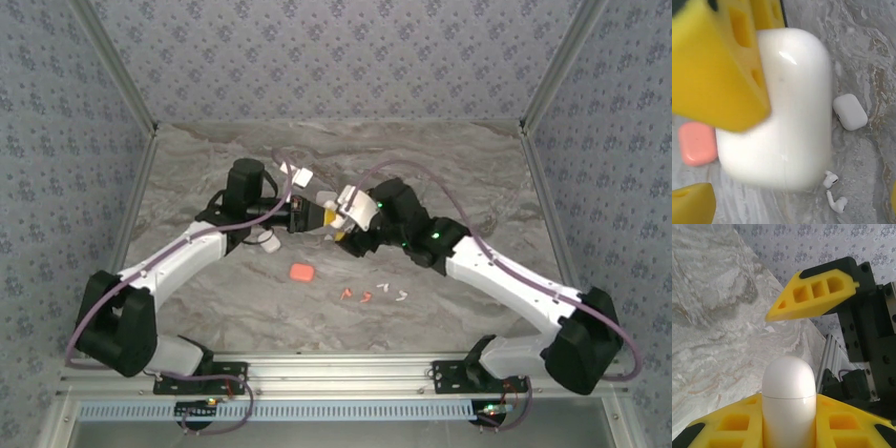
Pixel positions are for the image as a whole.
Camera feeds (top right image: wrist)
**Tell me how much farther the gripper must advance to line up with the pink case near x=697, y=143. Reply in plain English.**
The remaining forward travel before the fingers are even with the pink case near x=697, y=143 is 0.153 meters.

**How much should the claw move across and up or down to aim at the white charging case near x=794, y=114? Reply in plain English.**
The lateral and vertical move bringing the gripper in line with the white charging case near x=794, y=114 is 0.003 meters to the left and 0.036 meters up.

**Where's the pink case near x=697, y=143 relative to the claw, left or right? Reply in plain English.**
In this image, the pink case near x=697, y=143 sits on the gripper's left.

